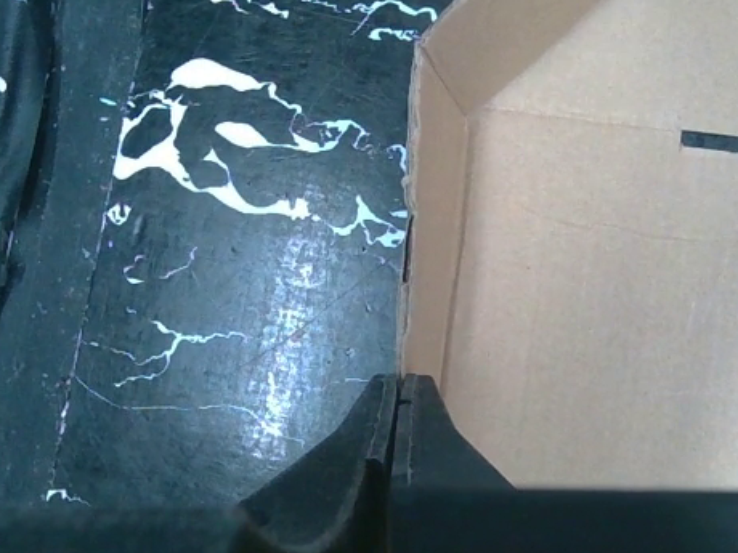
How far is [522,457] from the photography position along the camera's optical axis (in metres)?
0.192

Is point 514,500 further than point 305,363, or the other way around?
point 305,363

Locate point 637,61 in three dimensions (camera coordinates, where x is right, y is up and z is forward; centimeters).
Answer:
(7.5, 6.0, 19.0)

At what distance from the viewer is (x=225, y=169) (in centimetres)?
20.7

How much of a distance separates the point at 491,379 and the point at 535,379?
12 millimetres

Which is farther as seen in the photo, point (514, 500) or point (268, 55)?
point (268, 55)

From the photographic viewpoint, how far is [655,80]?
0.189 m

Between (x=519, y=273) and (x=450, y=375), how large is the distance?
1.37 inches

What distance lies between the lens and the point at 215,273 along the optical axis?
0.207m

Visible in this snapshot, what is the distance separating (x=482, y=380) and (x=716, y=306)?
69mm

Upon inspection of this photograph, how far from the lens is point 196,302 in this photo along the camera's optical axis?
0.207 metres

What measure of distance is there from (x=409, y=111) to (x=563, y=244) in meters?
0.056

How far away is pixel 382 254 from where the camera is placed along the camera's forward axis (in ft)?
0.659

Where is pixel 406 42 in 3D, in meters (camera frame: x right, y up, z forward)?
(0.011, 0.067, 0.201)

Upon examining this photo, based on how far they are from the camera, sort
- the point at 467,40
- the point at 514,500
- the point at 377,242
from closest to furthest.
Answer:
the point at 514,500
the point at 467,40
the point at 377,242

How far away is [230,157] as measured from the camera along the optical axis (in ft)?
0.679

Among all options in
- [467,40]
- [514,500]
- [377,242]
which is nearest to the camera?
[514,500]

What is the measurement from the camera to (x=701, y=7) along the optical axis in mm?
188

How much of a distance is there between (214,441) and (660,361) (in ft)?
0.427

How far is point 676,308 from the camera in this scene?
0.187 meters

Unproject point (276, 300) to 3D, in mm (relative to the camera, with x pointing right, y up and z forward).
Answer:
(-26, -7, 204)

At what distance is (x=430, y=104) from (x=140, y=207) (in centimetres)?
9.0

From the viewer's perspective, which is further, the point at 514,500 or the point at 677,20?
the point at 677,20
